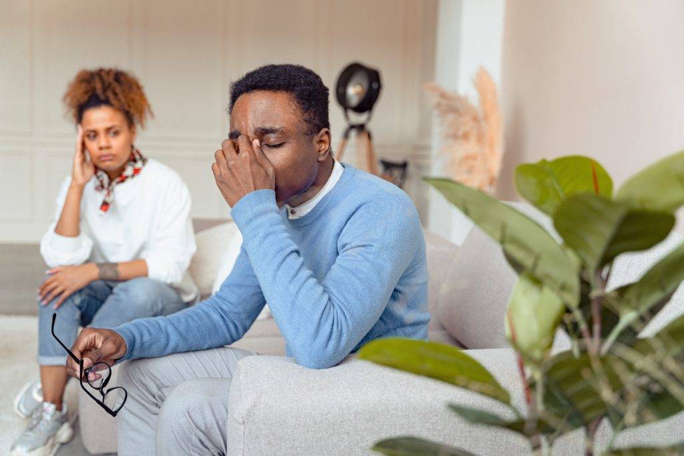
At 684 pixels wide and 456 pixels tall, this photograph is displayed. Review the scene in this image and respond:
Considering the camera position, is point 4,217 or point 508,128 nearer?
point 508,128

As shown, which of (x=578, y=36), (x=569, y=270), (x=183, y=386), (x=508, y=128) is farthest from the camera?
(x=508, y=128)

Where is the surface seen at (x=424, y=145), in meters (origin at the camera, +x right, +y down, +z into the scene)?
(0.66, -0.66, 6.20)

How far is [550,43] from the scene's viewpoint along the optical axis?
305cm

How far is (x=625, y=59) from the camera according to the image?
93.0 inches

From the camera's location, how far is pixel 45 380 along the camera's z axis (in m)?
2.24

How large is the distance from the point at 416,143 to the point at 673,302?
527 centimetres

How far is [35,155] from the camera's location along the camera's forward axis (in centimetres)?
631

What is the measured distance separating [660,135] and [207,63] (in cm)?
486

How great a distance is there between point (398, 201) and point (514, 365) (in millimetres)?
341

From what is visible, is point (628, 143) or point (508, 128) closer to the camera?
point (628, 143)

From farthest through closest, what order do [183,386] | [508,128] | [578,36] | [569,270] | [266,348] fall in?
[508,128]
[578,36]
[266,348]
[183,386]
[569,270]

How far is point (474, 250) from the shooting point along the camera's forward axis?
79.6 inches

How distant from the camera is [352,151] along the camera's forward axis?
21.5 ft

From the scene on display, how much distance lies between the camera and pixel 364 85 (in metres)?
4.42

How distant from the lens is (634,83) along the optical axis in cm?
229

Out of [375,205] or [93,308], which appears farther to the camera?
[93,308]

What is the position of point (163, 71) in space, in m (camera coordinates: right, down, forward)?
(-1.46, -1.28, 6.41)

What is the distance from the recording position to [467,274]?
6.51 feet

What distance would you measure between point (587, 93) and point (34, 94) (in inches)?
196

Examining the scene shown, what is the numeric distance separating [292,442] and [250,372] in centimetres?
12

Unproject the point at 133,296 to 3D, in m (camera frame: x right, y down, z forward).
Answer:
(-0.60, 0.20, 2.24)

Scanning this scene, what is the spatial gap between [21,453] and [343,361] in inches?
51.5
